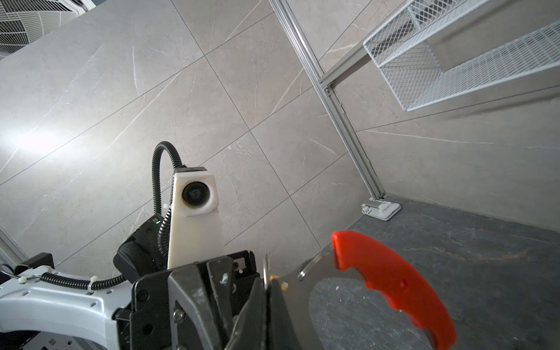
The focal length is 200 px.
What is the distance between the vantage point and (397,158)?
22.59 inches

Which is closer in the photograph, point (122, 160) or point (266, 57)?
point (122, 160)

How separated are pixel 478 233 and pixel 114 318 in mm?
623

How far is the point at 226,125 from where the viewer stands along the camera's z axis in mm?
636

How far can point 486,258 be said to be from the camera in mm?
347

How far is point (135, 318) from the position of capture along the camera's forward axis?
0.137 metres

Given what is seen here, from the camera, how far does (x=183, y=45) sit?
599 millimetres

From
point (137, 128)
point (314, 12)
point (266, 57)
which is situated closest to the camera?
point (314, 12)

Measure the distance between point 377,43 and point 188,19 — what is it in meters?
0.560

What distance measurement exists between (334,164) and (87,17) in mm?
852

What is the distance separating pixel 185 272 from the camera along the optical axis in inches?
5.56

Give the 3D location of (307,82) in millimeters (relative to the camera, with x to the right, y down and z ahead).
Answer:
(136, -302, 676)

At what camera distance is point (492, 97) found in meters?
0.321

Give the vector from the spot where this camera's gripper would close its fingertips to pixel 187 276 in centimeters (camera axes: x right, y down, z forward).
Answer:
(-5.6, 1.5, 4.3)

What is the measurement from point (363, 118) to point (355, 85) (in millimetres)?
100

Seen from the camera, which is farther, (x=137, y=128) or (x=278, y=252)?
(x=278, y=252)

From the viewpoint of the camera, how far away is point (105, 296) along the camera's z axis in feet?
0.836

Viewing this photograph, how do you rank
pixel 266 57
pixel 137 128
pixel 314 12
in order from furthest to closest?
pixel 266 57, pixel 137 128, pixel 314 12

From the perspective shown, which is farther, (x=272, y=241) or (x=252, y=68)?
(x=272, y=241)

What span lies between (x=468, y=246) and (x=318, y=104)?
51.9cm

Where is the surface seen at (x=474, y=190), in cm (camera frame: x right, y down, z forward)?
(44.9, 3.1, 42.4)

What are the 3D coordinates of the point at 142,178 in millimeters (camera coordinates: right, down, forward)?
(-384, 9, 601)

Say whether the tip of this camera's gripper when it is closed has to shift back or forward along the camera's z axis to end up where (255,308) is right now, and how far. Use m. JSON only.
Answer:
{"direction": "back", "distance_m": 0.022}

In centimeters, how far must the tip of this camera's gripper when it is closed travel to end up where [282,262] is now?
65.5

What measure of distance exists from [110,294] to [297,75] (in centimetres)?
69.4

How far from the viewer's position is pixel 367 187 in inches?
29.15

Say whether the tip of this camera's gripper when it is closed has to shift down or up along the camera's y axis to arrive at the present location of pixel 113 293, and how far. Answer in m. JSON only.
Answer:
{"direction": "down", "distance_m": 0.096}
